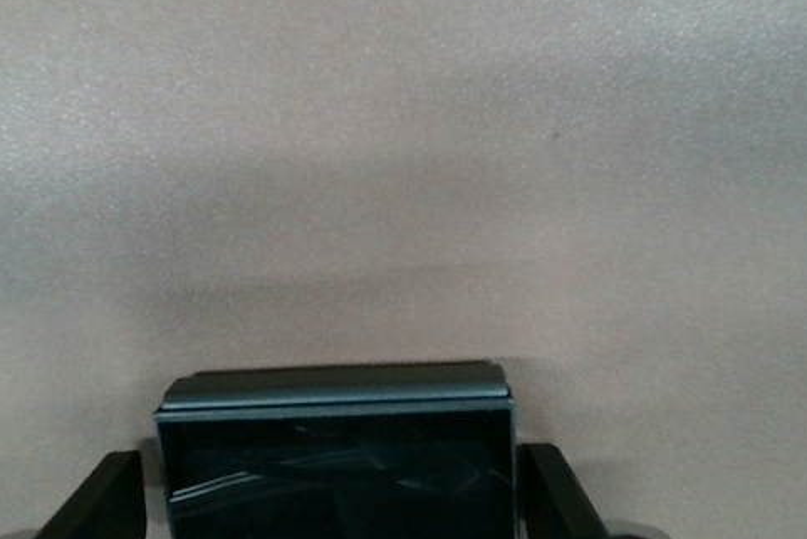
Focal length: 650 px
<question>Which side of the fingers is the black phone located at (336, 491) on, and how far over? Use a full sentence.</question>
<answer>The lateral shift required before the jaws line up with the black phone located at (336, 491) is 0.2 cm to the right.</answer>
